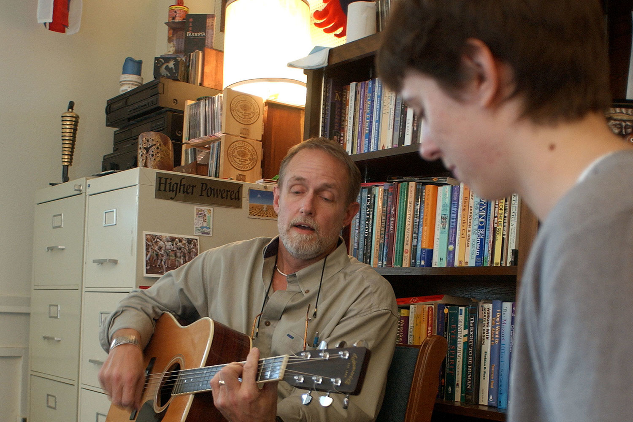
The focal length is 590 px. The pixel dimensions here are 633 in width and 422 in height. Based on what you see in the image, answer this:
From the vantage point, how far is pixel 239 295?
1.59 metres

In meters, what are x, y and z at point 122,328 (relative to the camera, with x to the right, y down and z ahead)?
(-0.50, 0.30, 1.51)

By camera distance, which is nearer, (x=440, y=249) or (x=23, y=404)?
(x=440, y=249)

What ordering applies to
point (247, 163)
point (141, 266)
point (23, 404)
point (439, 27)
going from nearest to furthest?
point (439, 27) → point (141, 266) → point (247, 163) → point (23, 404)

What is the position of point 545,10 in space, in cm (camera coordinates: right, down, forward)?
(20, -17, 50)

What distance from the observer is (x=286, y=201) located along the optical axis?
1591 mm

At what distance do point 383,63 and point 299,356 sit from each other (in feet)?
1.97

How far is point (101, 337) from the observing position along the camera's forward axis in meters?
1.62

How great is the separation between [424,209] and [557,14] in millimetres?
1156

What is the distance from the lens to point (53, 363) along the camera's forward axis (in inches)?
93.6

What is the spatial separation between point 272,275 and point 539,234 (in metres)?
1.19

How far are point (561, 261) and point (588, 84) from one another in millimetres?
190

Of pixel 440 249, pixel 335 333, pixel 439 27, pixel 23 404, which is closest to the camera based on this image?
pixel 439 27

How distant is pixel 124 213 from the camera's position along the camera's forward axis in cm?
198

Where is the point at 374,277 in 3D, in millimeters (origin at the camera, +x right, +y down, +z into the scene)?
(146, 165, 1461)

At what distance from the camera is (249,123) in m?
2.33

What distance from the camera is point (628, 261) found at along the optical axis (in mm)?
400

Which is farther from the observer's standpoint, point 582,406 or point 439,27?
point 439,27

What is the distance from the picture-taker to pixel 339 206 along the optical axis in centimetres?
158

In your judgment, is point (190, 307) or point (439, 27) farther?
point (190, 307)

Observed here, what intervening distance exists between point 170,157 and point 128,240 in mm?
437

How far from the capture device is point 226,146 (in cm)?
225

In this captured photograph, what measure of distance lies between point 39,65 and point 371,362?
99.8 inches
